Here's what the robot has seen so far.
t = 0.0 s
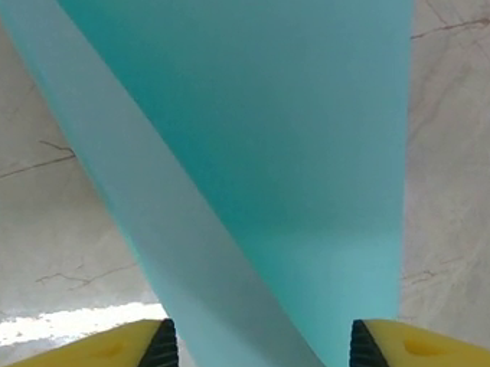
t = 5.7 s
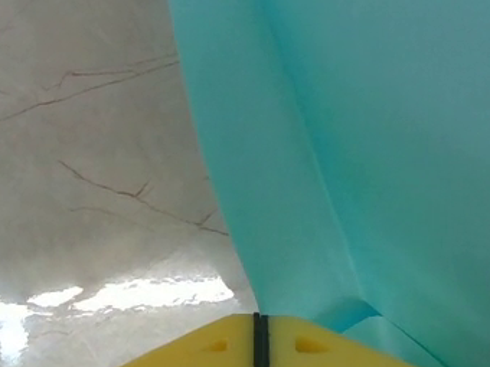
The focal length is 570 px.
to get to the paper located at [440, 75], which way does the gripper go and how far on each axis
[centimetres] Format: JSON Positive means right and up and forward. {"right_cm": 3.1, "up_cm": 3.9, "forward_cm": 2.4}
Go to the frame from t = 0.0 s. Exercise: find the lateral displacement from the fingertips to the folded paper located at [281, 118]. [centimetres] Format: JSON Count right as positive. {"right_cm": 0.4}
